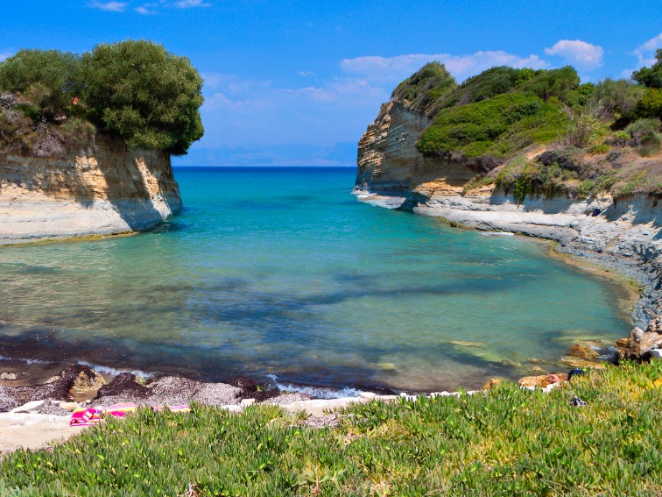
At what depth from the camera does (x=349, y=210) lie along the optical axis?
53.6 metres

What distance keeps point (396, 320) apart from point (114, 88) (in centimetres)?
2575

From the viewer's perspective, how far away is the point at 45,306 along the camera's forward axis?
17.2 metres

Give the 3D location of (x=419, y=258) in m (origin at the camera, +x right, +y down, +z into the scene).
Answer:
(4.43, 0.48, 26.32)

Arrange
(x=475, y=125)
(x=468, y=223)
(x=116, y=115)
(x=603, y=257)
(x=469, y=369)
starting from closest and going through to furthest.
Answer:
1. (x=469, y=369)
2. (x=603, y=257)
3. (x=116, y=115)
4. (x=468, y=223)
5. (x=475, y=125)

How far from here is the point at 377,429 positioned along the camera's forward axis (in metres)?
6.69

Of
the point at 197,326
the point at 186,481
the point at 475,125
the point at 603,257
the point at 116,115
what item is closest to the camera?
the point at 186,481

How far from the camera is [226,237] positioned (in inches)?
1307

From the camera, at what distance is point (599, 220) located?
2861 cm

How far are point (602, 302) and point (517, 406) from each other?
1296cm

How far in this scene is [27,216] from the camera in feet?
98.1

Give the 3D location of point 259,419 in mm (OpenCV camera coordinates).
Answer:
(-922, 2207, 6832)

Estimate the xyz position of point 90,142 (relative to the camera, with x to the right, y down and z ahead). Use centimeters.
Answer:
(-1499, -661, 3293)

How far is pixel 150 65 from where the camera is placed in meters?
33.3

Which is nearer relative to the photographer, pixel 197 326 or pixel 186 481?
pixel 186 481

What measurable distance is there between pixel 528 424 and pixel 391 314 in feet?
33.7

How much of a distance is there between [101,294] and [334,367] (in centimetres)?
1047

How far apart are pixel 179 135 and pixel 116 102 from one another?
177 inches

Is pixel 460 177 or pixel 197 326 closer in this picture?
pixel 197 326

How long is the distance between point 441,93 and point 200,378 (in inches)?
2083

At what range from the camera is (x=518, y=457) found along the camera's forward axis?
18.7 ft

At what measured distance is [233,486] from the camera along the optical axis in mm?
4988

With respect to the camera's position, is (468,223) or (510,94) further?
(510,94)
